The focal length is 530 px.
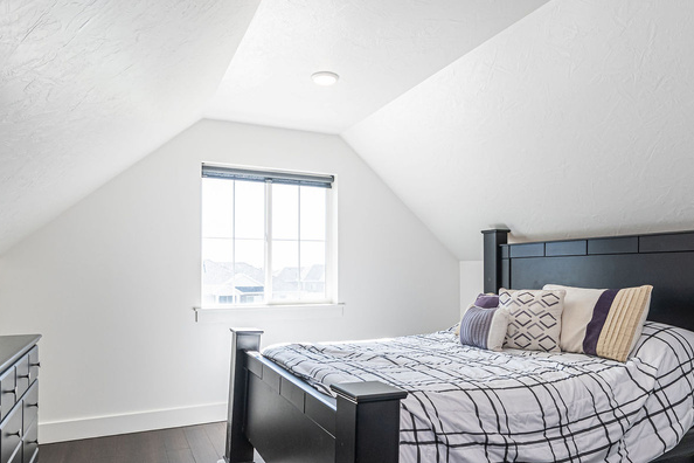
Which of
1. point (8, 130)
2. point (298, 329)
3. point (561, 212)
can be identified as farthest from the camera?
point (298, 329)

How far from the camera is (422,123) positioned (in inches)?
149

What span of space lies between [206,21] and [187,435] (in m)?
2.80

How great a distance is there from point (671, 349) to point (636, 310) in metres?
0.29

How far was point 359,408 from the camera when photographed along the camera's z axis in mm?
1525

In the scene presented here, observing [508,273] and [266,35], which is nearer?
[266,35]

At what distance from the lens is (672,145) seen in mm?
2630

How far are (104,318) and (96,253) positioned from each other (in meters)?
0.47

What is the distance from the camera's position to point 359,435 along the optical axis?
1.52 metres

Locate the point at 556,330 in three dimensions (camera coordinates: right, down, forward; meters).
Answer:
(1.18, 0.56, 2.93)

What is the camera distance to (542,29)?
255cm

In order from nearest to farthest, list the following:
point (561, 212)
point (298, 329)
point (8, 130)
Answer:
point (8, 130)
point (561, 212)
point (298, 329)

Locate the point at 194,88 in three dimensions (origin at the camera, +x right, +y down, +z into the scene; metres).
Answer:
(-0.81, -0.75, 2.96)

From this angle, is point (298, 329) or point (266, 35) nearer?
point (266, 35)

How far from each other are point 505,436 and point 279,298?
2.82m

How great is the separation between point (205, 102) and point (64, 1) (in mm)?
2096

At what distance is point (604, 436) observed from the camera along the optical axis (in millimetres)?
2084

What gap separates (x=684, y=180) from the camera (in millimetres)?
2776

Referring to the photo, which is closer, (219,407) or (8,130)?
(8,130)

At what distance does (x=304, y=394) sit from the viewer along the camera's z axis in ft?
7.05

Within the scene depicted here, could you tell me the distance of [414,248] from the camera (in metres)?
4.94

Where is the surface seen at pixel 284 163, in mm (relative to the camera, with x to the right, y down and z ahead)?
(-509, -542, 4474)

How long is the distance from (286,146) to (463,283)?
6.92ft
